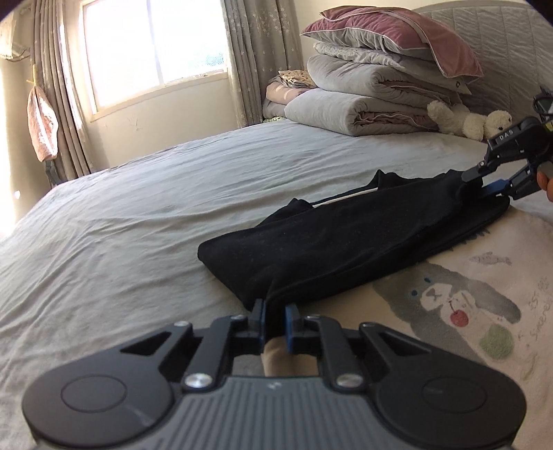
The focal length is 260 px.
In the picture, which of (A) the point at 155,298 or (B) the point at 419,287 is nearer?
(B) the point at 419,287

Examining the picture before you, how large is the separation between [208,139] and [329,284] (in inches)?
47.08

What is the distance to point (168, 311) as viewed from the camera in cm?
21.1

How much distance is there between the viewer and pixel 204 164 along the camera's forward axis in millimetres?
682

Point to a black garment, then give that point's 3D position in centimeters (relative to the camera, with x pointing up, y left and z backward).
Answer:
(346,242), at (0.2, -6.2, -21.7)

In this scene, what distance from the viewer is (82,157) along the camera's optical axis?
1.729m

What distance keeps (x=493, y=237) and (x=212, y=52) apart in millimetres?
2647

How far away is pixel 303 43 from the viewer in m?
1.912

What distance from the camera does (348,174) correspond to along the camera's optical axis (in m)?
0.429

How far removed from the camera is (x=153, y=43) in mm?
1672

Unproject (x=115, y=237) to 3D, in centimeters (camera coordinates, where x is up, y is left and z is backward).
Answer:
(1.2, 25.8, -36.3)

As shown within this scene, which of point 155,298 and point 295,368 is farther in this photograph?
point 155,298

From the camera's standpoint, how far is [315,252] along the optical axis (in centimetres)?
20.6

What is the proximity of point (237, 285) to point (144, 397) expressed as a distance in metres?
0.153

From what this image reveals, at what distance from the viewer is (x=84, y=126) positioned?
169.3 cm

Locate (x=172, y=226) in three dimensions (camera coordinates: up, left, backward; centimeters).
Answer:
(2.7, 14.6, -35.3)

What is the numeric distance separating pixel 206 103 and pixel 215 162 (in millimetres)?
1810

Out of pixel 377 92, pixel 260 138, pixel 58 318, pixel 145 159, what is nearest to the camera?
pixel 58 318

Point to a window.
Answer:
(149, 52)

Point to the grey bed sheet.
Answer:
(121, 225)

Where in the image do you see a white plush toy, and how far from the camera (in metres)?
(467,121), 0.567 metres

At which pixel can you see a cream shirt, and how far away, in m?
(467,294), 0.162 m
